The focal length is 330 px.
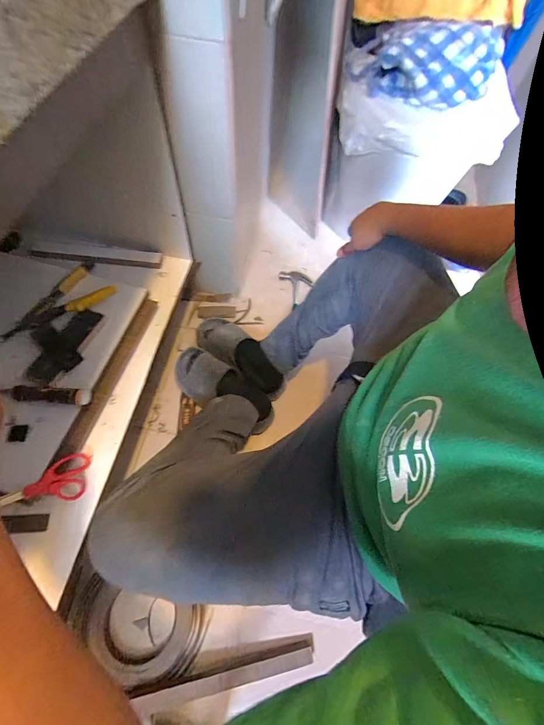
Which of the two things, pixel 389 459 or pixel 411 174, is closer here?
pixel 389 459

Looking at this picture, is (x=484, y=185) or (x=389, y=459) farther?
(x=484, y=185)

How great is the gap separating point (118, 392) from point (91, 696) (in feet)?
1.868

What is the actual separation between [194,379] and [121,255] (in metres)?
0.380

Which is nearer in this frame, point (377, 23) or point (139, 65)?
point (139, 65)

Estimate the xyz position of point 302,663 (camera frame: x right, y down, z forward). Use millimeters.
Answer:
(56, 557, 604)

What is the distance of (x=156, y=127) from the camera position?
2.166 ft

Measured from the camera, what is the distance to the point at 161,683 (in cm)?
57.2

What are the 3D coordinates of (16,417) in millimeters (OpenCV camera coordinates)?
(-469, 100, 599)

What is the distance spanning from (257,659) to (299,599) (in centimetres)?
35.2

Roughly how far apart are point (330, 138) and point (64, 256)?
2.547 feet

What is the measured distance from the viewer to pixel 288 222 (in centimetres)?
114.9

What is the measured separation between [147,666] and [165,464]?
0.433 meters

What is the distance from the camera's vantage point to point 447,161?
33.27 inches

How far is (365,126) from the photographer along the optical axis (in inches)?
27.73

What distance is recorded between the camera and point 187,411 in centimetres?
81.6

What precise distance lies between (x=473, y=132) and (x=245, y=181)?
0.633m

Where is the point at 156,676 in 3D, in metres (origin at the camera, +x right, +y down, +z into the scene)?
(-0.205, 0.557, 0.578)

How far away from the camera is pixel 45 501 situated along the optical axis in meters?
0.583

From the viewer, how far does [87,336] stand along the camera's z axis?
68.1cm

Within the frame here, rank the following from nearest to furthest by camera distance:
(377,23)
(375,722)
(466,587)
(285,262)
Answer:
(375,722) → (466,587) → (377,23) → (285,262)

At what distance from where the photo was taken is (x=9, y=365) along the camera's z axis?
0.664 meters

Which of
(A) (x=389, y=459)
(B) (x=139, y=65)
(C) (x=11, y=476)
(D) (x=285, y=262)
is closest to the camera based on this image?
(A) (x=389, y=459)
